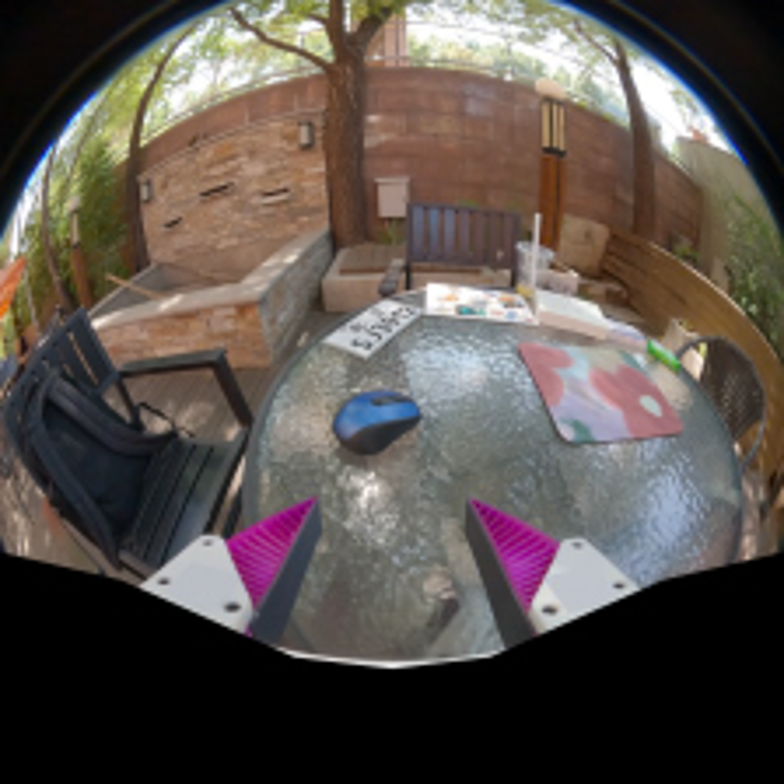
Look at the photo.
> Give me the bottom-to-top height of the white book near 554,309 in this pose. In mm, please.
Its top is 32 mm up.
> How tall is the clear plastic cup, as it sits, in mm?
Its top is 114 mm up.
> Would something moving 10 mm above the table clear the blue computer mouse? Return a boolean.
false
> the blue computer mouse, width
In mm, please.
It measures about 52 mm.
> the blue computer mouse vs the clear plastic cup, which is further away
Farther: the clear plastic cup
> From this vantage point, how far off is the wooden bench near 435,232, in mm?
Maybe 1107 mm.
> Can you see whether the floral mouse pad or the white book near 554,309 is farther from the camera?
I'd go with the white book.
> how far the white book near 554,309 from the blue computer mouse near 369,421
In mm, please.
They're about 426 mm apart.
